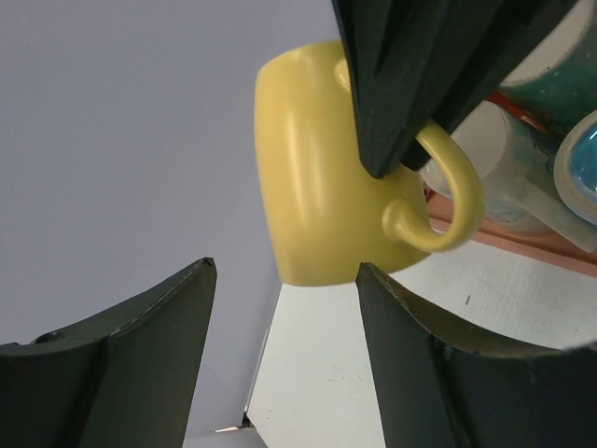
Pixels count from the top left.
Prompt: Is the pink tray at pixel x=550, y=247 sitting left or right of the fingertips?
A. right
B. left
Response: A

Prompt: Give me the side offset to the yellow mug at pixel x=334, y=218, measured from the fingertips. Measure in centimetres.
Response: right: 2.0 centimetres

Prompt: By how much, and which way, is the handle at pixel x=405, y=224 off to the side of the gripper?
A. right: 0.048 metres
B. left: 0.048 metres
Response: A

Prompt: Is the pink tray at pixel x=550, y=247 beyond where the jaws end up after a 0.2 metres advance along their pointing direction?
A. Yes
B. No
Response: B

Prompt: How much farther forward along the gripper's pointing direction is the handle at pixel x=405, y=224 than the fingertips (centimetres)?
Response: 1.3 centimetres

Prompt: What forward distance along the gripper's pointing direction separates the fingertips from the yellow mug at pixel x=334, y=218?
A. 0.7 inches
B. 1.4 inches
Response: A

